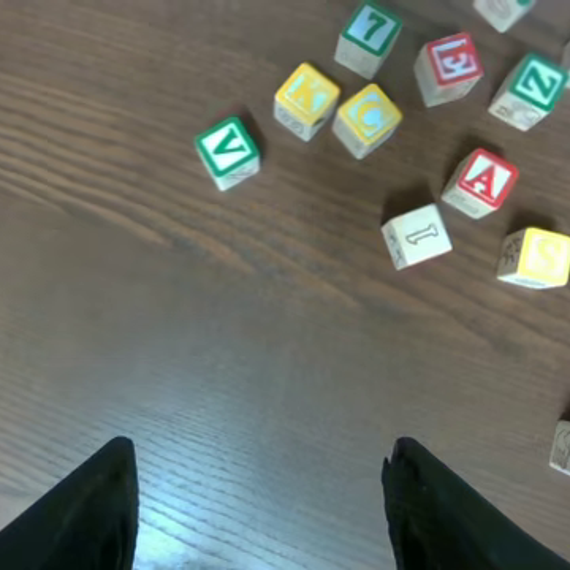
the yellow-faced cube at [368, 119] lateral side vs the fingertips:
Right
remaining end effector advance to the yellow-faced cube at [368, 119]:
10.2 inches
